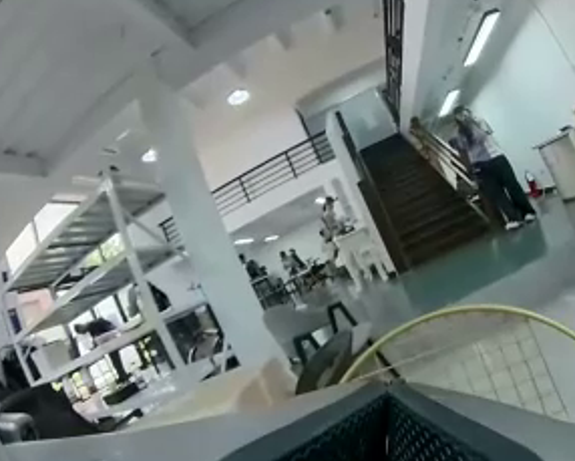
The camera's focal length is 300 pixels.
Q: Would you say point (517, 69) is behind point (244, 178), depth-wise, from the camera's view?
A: Nope
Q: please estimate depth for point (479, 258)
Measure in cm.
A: 224
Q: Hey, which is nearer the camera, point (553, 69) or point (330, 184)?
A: point (553, 69)
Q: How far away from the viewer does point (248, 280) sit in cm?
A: 213
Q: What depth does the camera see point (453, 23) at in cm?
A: 282
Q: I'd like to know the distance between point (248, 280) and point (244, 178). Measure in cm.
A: 599
